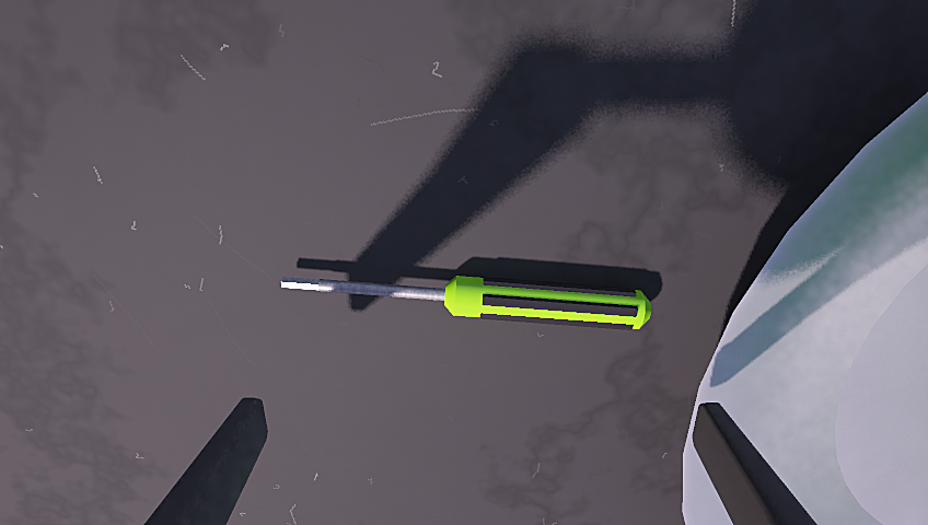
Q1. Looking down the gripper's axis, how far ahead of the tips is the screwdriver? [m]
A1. Roughly 0.024 m.

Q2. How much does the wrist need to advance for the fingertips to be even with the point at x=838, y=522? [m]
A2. Roughly 0.031 m.

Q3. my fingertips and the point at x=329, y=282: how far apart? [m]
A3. Roughly 0.054 m.

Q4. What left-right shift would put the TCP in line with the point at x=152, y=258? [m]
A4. 0.091 m to the left.

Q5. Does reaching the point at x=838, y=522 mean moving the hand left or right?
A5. Right.

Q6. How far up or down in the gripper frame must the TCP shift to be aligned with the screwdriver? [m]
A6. 0.020 m up.

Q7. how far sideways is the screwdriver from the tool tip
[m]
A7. 0.009 m to the right.

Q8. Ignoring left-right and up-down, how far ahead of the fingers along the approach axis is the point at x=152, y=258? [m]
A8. Roughly 0.033 m.

